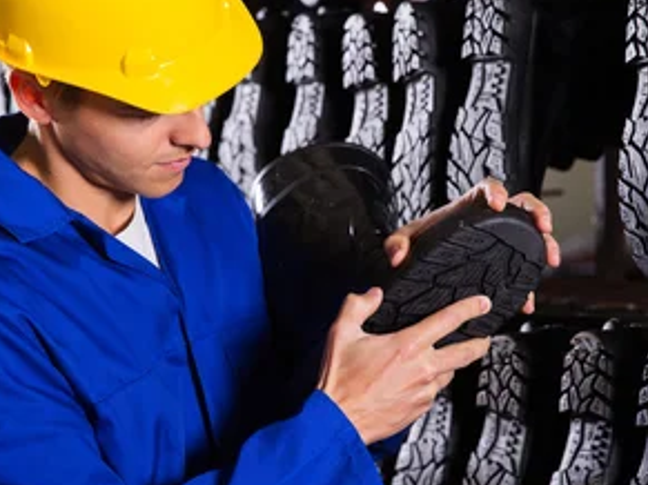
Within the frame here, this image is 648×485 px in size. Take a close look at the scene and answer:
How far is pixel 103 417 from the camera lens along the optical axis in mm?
1521

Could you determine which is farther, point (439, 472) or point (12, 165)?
point (439, 472)

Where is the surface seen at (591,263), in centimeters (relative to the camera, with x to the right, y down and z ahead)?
(64, 5, 381)

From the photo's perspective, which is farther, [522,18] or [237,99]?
[237,99]

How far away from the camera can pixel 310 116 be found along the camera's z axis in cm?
259

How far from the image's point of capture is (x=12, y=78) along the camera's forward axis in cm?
155

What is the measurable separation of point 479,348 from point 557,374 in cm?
71

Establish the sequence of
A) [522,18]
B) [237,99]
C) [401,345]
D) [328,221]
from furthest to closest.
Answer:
[237,99] > [522,18] > [328,221] > [401,345]

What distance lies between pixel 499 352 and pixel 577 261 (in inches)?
62.6

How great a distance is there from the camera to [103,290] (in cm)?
156

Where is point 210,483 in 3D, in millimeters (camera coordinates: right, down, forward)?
(-104, 222, 1440)

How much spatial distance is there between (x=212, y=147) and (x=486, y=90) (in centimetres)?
81

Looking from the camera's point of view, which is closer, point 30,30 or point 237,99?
point 30,30

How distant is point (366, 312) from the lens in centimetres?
148

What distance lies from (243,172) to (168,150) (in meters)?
1.20

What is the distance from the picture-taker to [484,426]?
2.30m

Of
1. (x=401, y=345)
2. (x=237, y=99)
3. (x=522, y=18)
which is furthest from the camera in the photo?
(x=237, y=99)

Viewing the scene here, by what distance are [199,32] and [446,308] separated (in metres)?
0.37

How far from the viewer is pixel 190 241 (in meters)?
1.71

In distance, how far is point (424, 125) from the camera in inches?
91.2

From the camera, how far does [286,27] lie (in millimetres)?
2773

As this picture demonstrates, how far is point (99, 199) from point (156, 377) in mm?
193

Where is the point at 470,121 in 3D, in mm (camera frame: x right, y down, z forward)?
(206, -170, 2217)
